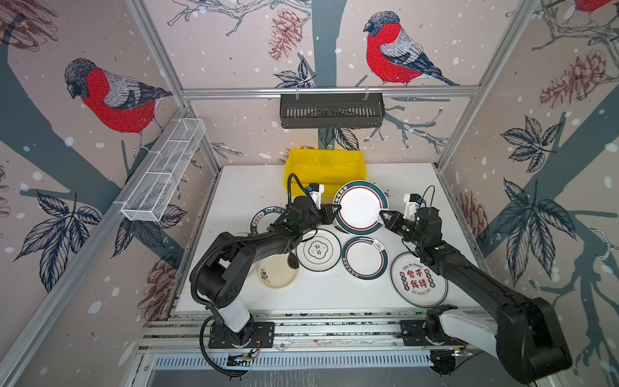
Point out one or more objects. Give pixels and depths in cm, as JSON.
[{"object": "aluminium cross bar", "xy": [440, 90], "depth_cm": 95.3}, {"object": "base rail assembly", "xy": [303, 342], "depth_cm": 73.1}, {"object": "black hanging basket", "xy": [321, 111], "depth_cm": 109.7}]
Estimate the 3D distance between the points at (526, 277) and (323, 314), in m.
0.668
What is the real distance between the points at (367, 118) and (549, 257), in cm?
72.6
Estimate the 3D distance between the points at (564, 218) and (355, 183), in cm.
58.2
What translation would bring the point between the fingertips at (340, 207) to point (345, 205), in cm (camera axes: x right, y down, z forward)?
1.8, -0.5, 0.2
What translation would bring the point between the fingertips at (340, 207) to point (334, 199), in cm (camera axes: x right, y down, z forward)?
-2.2, -3.0, -0.7
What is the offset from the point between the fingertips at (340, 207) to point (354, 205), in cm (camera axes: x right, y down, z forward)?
5.4, -0.7, 0.3
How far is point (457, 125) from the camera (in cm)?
109.6
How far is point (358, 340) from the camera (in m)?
0.735
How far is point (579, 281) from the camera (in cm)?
59.5
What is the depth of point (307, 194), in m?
0.795
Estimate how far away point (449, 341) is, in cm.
72.5
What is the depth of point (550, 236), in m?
0.667
